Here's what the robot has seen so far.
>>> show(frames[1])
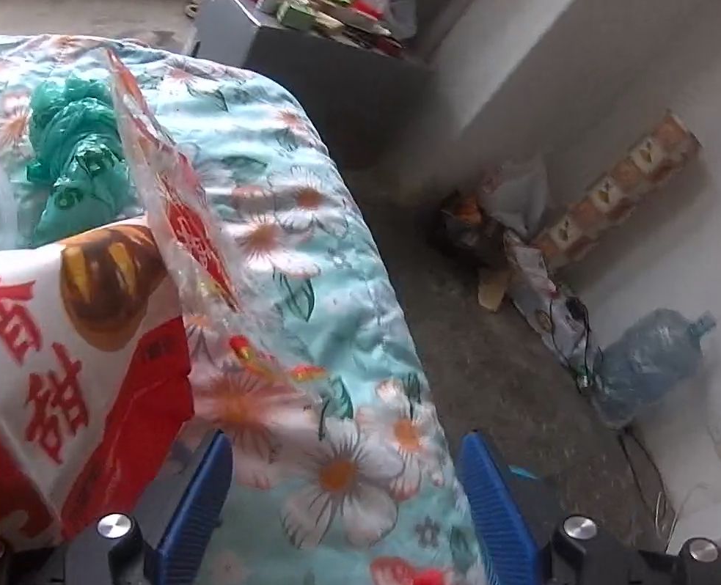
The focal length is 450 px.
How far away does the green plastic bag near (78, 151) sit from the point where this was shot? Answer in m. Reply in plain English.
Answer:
Close to 0.159 m.
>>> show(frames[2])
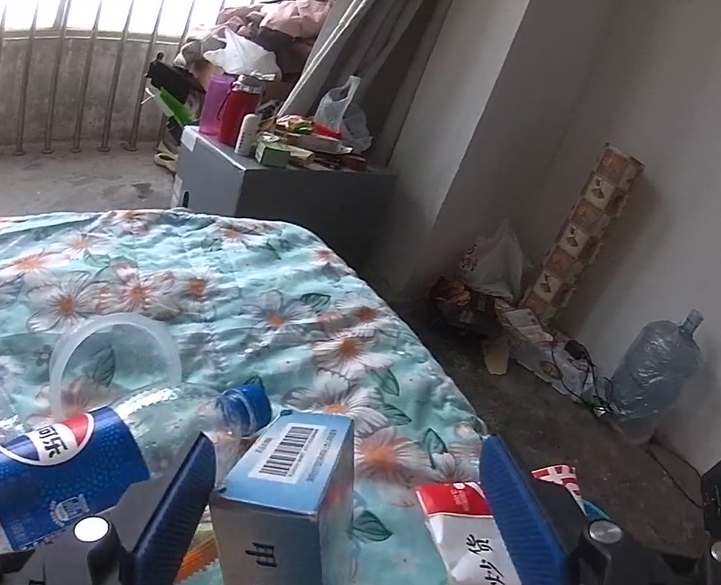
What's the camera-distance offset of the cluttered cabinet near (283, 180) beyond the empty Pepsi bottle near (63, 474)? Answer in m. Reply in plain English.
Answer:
by 0.915 m
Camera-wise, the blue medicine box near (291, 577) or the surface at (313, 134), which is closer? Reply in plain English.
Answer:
The blue medicine box near (291, 577) sits closer.
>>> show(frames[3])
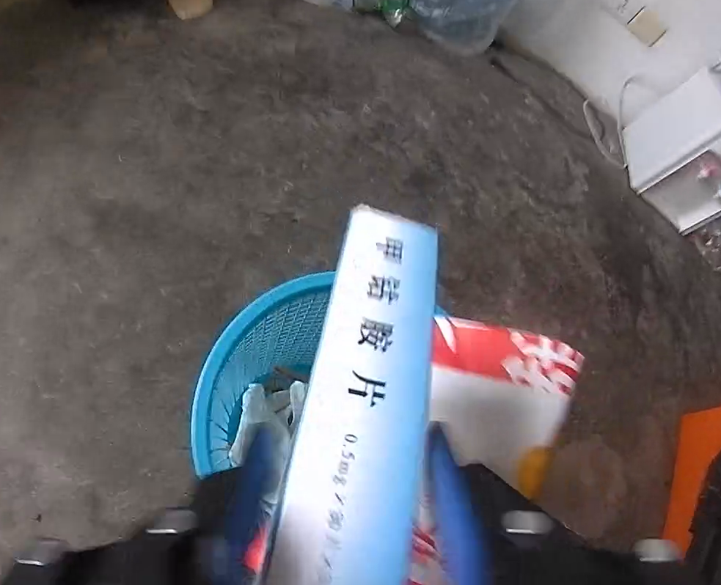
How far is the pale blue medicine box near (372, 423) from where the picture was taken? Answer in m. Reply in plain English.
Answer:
0.102 m or so.
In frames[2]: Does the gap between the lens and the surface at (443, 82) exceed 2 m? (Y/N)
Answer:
N
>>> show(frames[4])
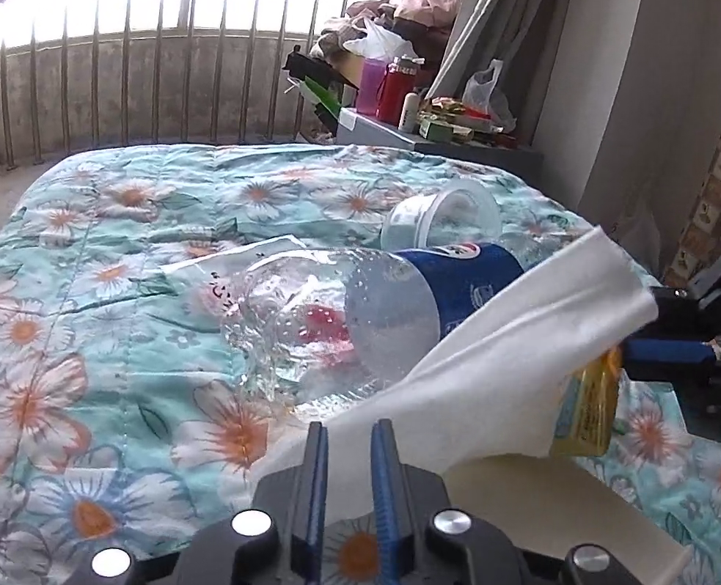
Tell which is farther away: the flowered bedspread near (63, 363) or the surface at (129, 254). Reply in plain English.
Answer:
My answer is the surface at (129, 254).
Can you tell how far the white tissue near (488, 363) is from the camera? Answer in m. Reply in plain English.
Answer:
About 0.130 m from the camera.
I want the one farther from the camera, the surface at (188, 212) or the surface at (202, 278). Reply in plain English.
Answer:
The surface at (188, 212) is deeper.
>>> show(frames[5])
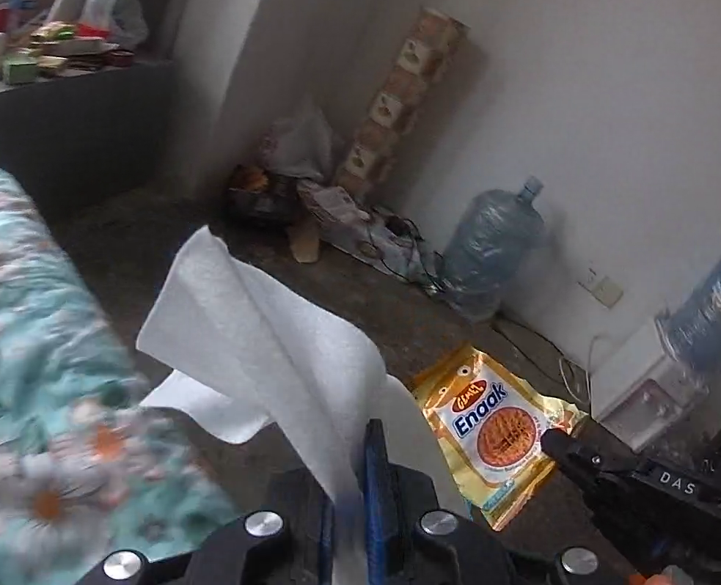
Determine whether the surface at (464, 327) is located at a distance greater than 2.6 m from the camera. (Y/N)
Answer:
N
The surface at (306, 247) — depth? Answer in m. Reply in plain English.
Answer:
Close to 1.326 m.
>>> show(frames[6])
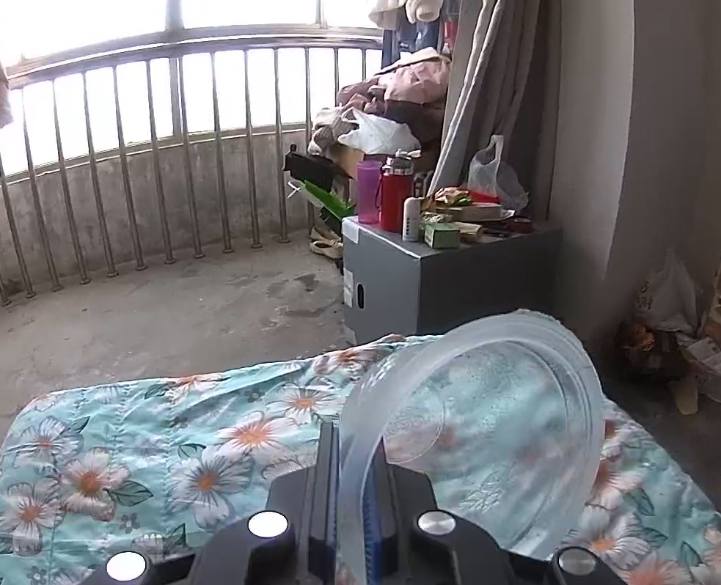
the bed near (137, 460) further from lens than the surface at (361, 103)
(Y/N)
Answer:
N
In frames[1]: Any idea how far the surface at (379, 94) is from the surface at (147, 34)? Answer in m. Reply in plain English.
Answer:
It's about 0.951 m.
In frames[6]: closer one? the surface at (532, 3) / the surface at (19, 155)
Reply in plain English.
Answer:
I'd say the surface at (532, 3).
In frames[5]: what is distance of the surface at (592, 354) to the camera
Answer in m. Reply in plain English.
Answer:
Looks like 1.593 m.
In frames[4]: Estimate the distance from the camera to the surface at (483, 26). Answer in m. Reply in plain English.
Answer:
Somewhere near 1.261 m.
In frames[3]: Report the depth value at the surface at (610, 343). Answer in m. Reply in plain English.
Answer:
0.781 m, roughly.
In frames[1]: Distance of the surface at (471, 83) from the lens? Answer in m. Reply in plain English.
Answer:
It's about 1.176 m away.
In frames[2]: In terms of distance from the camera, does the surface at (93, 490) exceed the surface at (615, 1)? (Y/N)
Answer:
N
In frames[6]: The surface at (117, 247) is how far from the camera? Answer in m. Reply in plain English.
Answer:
1.937 m, roughly.
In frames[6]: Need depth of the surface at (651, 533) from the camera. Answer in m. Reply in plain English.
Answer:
I'd estimate 0.252 m.
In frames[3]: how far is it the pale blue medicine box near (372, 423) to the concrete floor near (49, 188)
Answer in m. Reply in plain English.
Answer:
Just about 0.614 m.
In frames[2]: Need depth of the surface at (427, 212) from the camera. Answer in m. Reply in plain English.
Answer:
Its depth is about 1.452 m.
